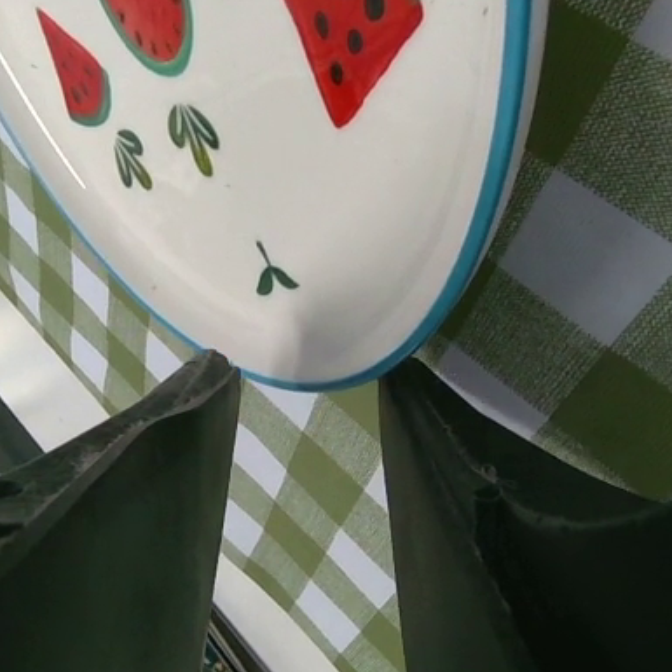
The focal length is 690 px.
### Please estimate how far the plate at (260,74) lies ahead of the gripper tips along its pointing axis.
The plate is 3.5 centimeters ahead.

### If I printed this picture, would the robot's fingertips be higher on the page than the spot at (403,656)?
Yes.

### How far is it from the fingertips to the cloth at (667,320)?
About 7.2 centimeters from the cloth at (667,320).

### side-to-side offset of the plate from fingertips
Approximately 0.9 centimeters to the left.

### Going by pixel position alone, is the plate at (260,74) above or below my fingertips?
In the picture, the plate at (260,74) is above the fingertips.

